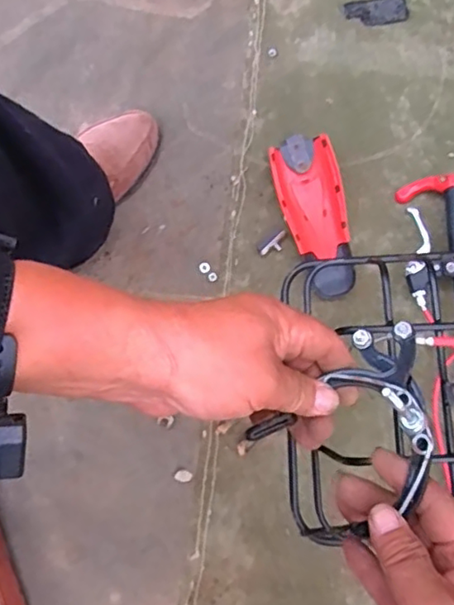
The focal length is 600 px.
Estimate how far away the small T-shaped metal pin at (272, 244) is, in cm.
74.8
